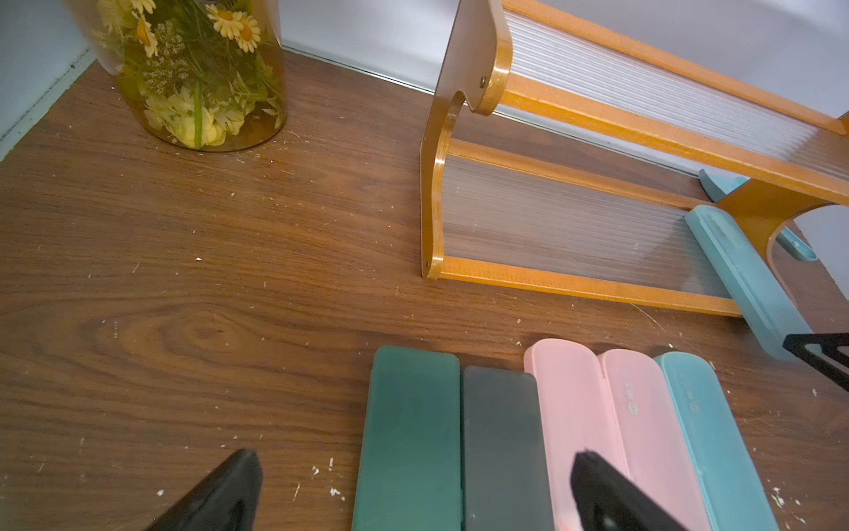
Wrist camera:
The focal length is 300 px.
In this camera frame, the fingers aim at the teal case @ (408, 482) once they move down.
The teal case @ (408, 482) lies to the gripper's left.
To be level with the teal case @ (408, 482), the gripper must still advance 65 mm.
